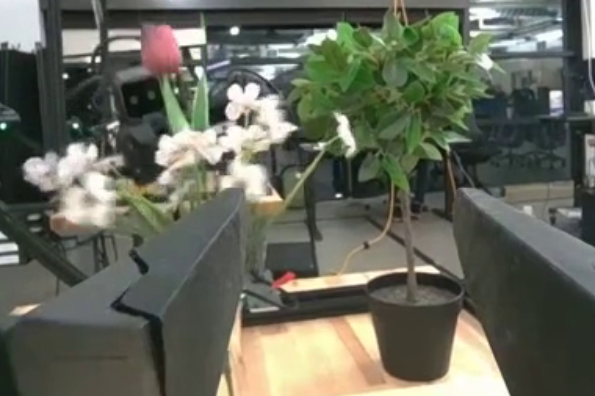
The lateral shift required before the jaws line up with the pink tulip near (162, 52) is 0.151 metres left.
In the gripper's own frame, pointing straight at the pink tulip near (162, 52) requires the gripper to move down.
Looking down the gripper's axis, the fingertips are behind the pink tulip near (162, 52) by 0.367 metres.
